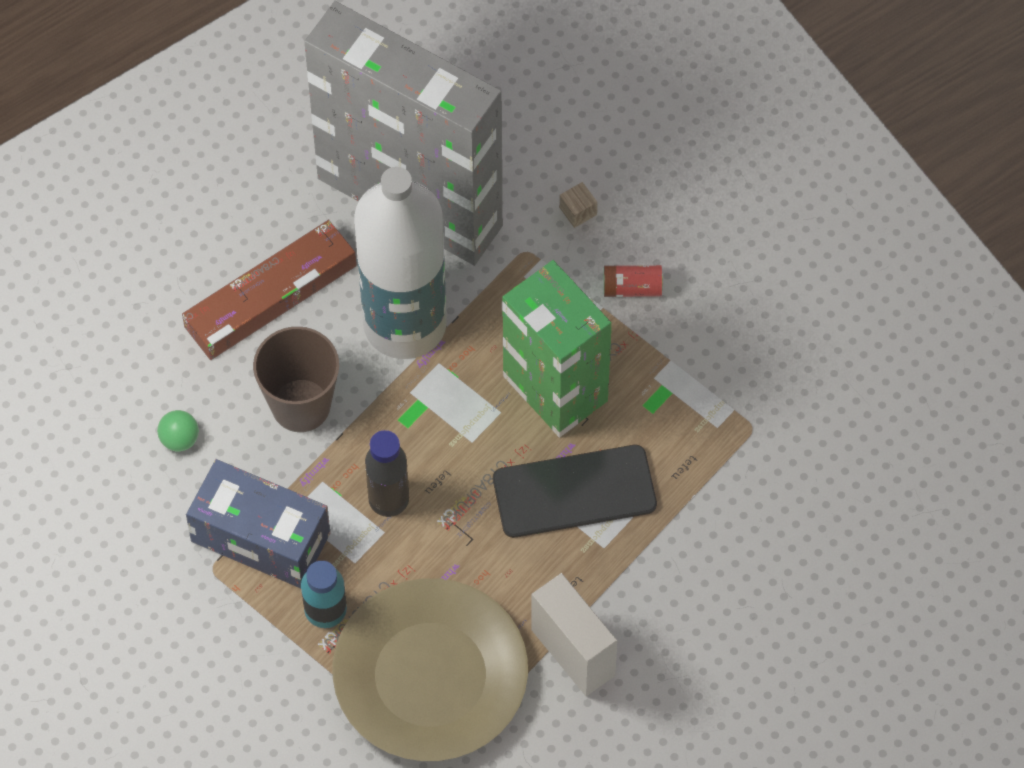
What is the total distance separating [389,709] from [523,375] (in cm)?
37.5

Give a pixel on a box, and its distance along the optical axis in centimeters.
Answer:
[269, 289], 406.9 centimeters

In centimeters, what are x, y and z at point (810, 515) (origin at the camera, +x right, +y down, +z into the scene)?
(30.6, 13.5, 399.5)

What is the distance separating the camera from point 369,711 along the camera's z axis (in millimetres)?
3890

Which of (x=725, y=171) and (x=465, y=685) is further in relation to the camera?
(x=725, y=171)

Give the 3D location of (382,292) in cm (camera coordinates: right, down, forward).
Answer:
(-13.1, -9.3, 394.0)

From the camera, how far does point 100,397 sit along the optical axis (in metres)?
4.054

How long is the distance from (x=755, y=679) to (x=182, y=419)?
644 mm

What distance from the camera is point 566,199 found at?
4.120m

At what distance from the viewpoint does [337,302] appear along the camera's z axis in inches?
161.45

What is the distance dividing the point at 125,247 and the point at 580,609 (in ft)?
2.188

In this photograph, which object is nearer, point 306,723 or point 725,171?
point 306,723

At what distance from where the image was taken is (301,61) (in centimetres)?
422.7

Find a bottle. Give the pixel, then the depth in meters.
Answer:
(401, 266), 3.880 meters

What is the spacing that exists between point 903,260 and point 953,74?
3.579ft

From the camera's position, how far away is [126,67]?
5168mm

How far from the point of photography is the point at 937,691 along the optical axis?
153.99 inches

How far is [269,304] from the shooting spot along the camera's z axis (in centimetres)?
406.2
